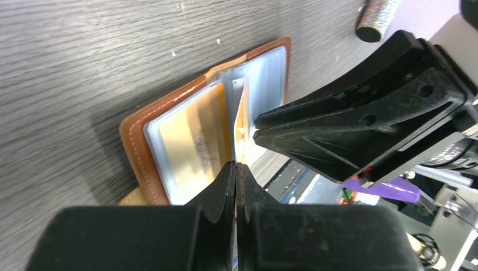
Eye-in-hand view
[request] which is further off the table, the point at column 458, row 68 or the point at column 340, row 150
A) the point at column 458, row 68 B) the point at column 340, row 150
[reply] A)
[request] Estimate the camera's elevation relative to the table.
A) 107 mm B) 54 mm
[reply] A)
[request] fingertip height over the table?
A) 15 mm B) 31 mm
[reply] B)
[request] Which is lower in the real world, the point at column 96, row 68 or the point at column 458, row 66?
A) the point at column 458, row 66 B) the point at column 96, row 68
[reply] B)
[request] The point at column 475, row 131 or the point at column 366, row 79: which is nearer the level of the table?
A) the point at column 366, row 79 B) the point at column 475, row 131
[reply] A)
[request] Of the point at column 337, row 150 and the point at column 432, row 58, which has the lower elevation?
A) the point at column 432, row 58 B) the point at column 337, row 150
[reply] B)
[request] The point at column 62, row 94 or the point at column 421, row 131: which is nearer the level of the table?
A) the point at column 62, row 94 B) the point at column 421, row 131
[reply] A)
